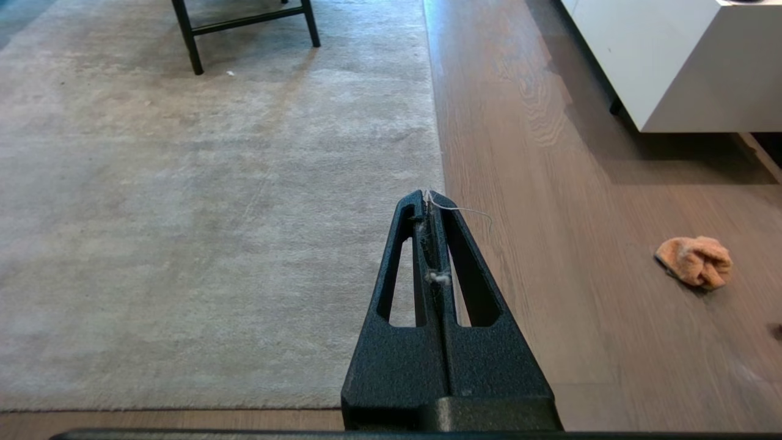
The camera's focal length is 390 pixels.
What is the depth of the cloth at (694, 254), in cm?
81.0
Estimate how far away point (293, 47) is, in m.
1.372
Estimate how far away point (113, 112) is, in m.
1.151
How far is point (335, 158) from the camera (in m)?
1.041
